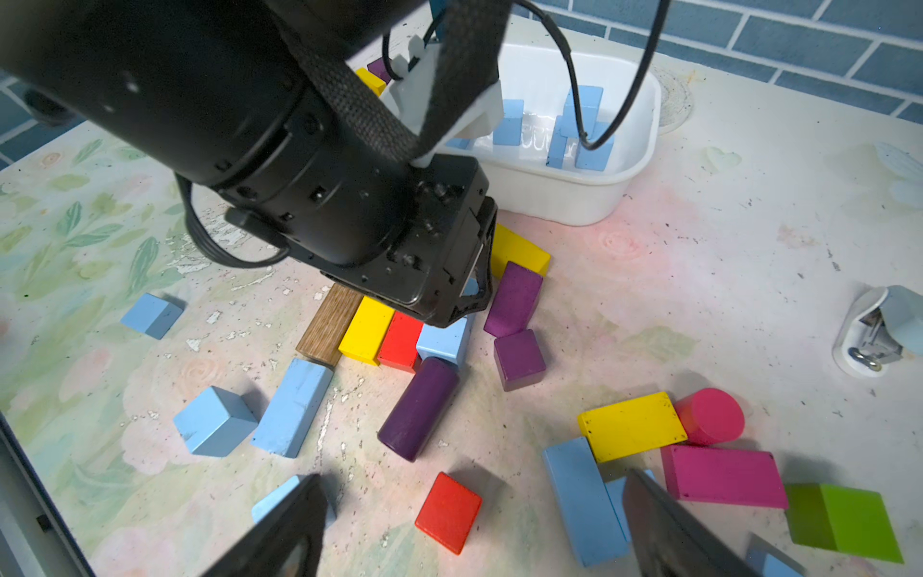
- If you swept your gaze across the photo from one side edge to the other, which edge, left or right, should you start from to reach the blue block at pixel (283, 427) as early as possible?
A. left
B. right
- A
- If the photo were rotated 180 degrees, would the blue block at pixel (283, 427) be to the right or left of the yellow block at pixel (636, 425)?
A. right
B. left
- A
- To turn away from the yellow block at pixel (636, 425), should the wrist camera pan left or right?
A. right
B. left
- B
